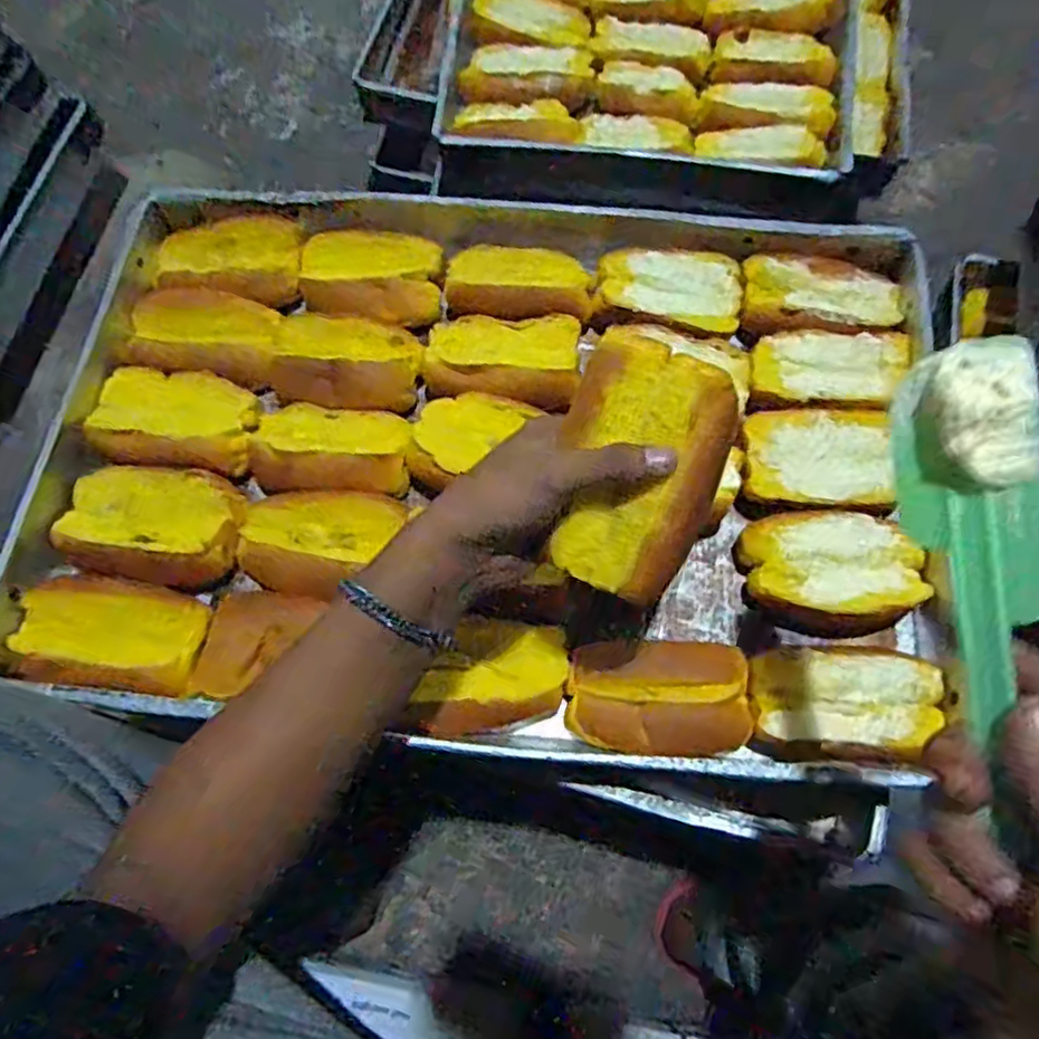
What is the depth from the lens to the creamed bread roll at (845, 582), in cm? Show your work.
Edges: (736, 568), (925, 557)
Physical span parallel to the image plane ≈ 12.8 cm
Span in pixels = √((925 − 736)² + (568 − 557)²) = 189 px
Focal length ≈ 720 px
Depth = focal length × physical span ÷ span in pixels = 720 × 12.8 ÷ 189 = 48.8 cm
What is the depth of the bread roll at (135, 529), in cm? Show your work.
Edges: (49, 529), (234, 566)
Physical span parallel to the image plane ≈ 13.2 cm
Span in pixels = √((234 − 49)² + (566 − 529)²) = 189 px
Depth = focal length × physical span ÷ span in pixels = 720 × 13.2 ÷ 189 = 50.3 cm
